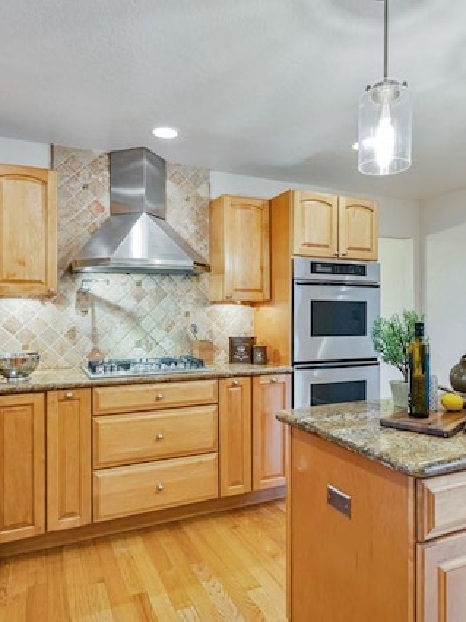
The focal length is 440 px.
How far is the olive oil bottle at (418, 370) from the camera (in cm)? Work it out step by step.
Edges: (418, 321), (418, 418)
True span ~ 34.0 cm
Span in pixels = 418 - 321 = 97 px
Depth = focal length * true span / span in pixels = 440 * 34.0 / 97 = 154.2 cm
